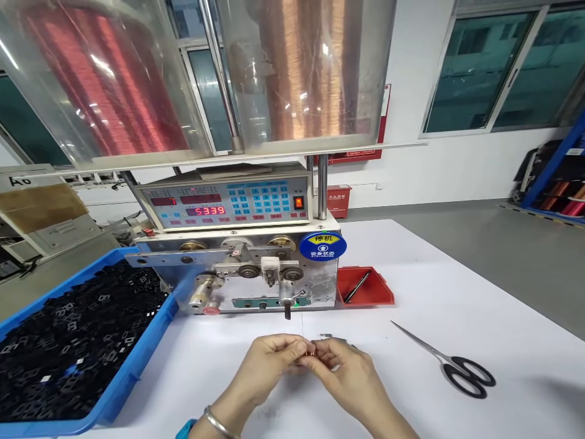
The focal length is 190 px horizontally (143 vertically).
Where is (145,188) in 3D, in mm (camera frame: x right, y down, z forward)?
(-229, -64, 281)

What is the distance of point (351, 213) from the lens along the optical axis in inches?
102.07

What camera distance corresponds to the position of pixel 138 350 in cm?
32.3

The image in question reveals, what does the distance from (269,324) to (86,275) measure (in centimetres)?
66.1

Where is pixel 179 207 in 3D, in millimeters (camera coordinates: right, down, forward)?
(-188, -26, 305)

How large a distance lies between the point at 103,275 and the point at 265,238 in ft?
2.196

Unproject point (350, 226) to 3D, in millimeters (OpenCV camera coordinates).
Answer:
(264, 41, 895)

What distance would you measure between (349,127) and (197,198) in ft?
1.119

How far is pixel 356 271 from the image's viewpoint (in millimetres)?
538

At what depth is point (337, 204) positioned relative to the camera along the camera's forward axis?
243.2 centimetres

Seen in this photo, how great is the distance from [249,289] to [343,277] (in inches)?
10.52

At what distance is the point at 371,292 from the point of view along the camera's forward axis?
0.508 meters

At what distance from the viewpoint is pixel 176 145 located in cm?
34.3

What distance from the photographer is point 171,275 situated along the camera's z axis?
1.745 ft

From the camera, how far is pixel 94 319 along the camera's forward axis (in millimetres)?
421

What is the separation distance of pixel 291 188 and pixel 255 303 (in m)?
0.350

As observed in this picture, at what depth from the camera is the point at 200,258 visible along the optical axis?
304mm

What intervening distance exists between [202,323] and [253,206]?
41.9 centimetres
